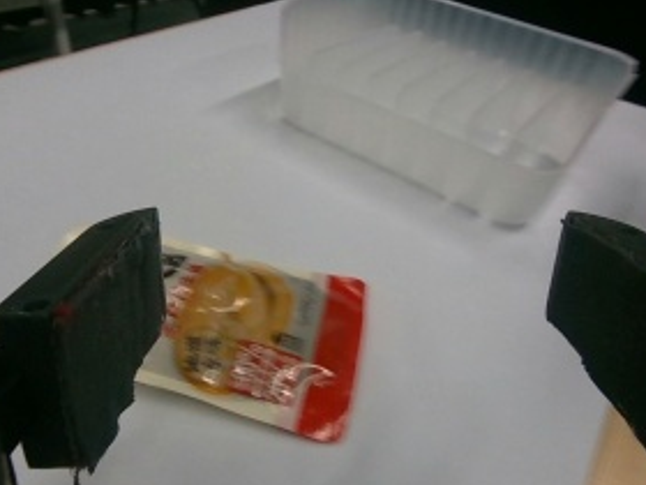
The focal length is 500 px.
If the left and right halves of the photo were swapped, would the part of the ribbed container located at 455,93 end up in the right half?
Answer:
no
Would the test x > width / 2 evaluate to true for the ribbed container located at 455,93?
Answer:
yes
